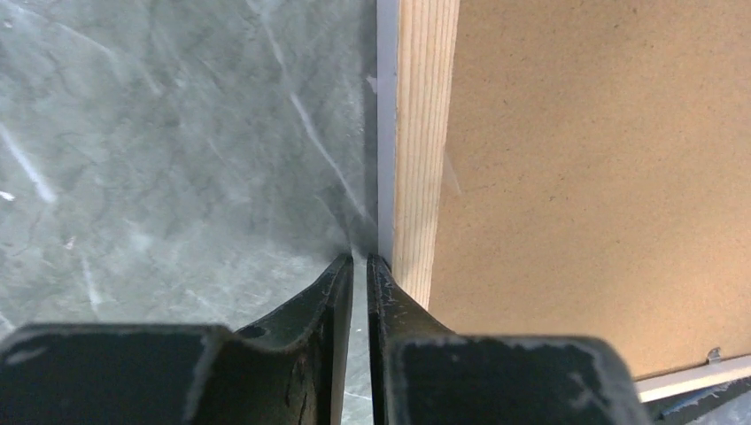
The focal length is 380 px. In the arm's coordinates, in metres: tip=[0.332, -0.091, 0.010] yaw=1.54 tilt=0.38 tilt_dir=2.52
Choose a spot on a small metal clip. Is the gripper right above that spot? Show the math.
Small metal clip: pixel (713, 358)
Going straight down, the gripper lands at: (358, 258)
Error right in the picture ≈ 0.244 m
Error up in the picture ≈ -0.126 m
Picture right, in the arm's axes = (cos(yaw), sin(yaw)) = (cos(1.54), sin(1.54)) = (0.031, 1.000)
Picture up, in the arm's axes = (-sin(yaw), cos(yaw)) = (-1.000, 0.031)
Move = error right × picture right + error up × picture up = 0.244 × (0.031, 1.000) + (-0.126) × (-1.000, 0.031) = (0.134, 0.240) m
New position = tip + move = (0.332, -0.091) + (0.134, 0.240) = (0.466, 0.149) m
Length of the move = √(0.134² + 0.240²) = 0.275 m
Lined up (within 0.02 m)? 0.275 ≥ 0.02, so no
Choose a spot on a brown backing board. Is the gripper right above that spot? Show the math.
Brown backing board: pixel (592, 241)
Going straight down, the gripper lands at: (358, 258)
Error right in the picture ≈ 0.108 m
Error up in the picture ≈ -0.008 m (as if seen from straight overhead; perspective puts the point's pixel above the landing spot)
Picture right, in the arm's axes = (cos(yaw), sin(yaw)) = (cos(1.54), sin(1.54)) = (0.031, 1.000)
Picture up, in the arm's axes = (-sin(yaw), cos(yaw)) = (-1.000, 0.031)
Move = error right × picture right + error up × picture up = 0.108 × (0.031, 1.000) + (-0.008) × (-1.000, 0.031) = (0.011, 0.108) m
New position = tip + move = (0.332, -0.091) + (0.011, 0.108) = (0.343, 0.017) m
Length of the move = √(0.011² + 0.108²) = 0.109 m
Lined up (within 0.02 m)? 0.109 ≥ 0.02, so no
